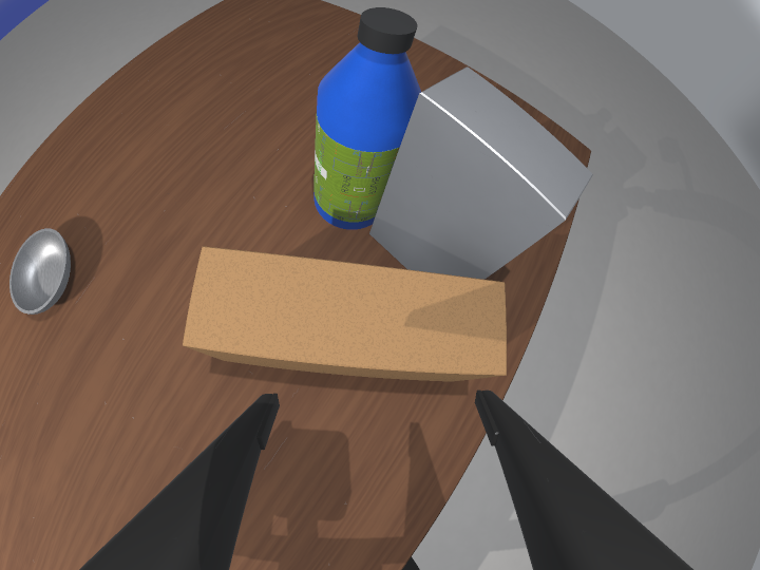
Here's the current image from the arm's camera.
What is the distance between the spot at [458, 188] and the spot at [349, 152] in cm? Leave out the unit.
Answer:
7.2
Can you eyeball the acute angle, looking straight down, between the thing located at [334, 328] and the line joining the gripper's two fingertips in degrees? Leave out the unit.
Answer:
5
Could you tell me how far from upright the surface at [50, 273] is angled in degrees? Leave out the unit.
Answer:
90
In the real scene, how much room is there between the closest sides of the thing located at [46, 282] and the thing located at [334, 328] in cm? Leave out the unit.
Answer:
16.7
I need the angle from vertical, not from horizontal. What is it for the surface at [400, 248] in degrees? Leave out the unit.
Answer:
0
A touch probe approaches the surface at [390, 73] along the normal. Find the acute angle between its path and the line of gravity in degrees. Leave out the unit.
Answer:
60
